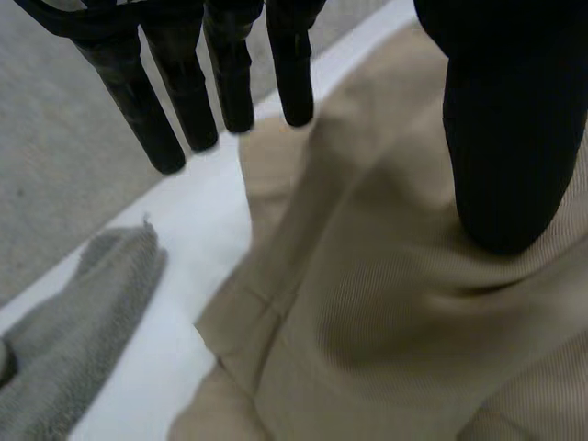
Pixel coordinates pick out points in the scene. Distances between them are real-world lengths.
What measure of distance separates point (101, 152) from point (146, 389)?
0.421m

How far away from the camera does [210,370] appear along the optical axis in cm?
17.6

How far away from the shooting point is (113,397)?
195 mm

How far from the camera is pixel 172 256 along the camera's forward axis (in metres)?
0.298

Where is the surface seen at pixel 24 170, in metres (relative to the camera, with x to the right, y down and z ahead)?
(-0.349, -0.069, 0.461)

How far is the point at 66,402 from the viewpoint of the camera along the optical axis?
0.195 meters

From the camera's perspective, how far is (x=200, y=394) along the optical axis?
16.6 cm

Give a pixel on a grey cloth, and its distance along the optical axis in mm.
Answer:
[84, 322], 237 mm

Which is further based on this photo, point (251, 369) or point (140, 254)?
point (140, 254)

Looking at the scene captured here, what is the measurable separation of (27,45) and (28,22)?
0.027 metres

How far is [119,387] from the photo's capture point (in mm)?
199

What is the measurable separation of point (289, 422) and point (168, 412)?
7.8 centimetres

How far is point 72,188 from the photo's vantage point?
1.622ft

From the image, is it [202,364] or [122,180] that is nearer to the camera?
[202,364]

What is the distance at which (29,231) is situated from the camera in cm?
47.4

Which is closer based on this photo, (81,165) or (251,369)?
(251,369)

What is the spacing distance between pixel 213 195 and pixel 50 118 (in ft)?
0.923

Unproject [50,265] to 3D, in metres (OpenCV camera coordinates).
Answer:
(-0.338, 0.059, 0.493)
